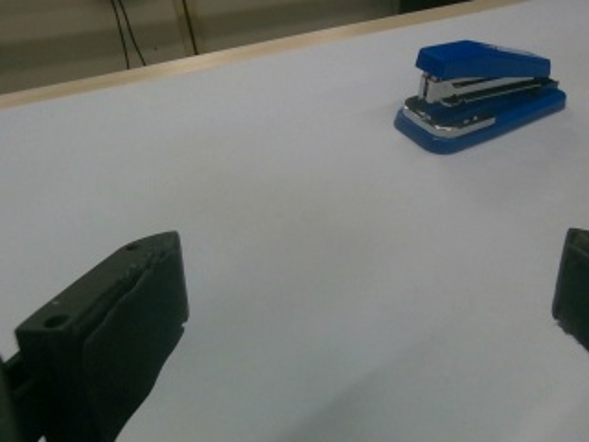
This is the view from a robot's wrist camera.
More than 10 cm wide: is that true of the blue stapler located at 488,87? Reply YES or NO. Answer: NO
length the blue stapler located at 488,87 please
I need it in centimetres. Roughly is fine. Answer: 11 cm
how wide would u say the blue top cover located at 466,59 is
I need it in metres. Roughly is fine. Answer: 0.02 m
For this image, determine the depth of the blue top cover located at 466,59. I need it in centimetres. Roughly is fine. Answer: 25 cm
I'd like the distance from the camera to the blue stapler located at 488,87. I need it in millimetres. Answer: 278 mm
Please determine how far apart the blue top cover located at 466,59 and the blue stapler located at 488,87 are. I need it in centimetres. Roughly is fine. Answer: 4 cm
